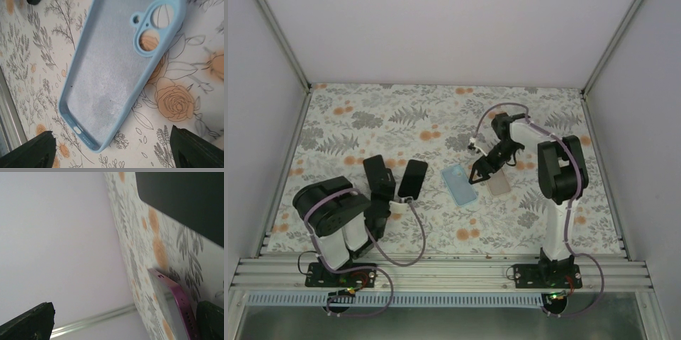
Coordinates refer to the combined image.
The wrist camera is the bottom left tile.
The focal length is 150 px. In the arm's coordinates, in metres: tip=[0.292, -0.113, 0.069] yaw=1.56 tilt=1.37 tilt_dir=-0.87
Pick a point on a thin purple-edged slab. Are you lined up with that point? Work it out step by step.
Thin purple-edged slab: pixel (177, 299)
Where the gripper would land if it went straight down: (216, 283)
Gap right in the picture ≈ 0.002 m
Gap up in the picture ≈ -0.008 m
Picture right, in the arm's axes = (cos(yaw), sin(yaw)) = (cos(1.56), sin(1.56)) = (0.011, 1.000)
Picture up, in the arm's axes = (-sin(yaw), cos(yaw)) = (-1.000, 0.011)
Move = gap right · picture right + gap up · picture up = 0.002 · (0.011, 1.000) + (-0.008) · (-1.000, 0.011) = (0.008, 0.002) m
Target = tip + move = (0.292, -0.113) + (0.008, 0.002) = (0.300, -0.111) m
Length of the move = √(0.008² + 0.002²) = 0.008 m
Lined up (within 0.02 m)? 0.008 < 0.02, so yes
